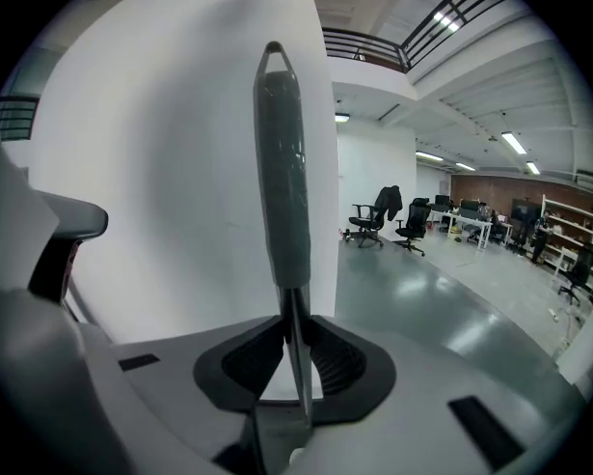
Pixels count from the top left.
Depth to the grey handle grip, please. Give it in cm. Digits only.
7
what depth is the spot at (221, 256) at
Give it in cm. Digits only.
23
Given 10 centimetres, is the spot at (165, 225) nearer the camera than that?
No.
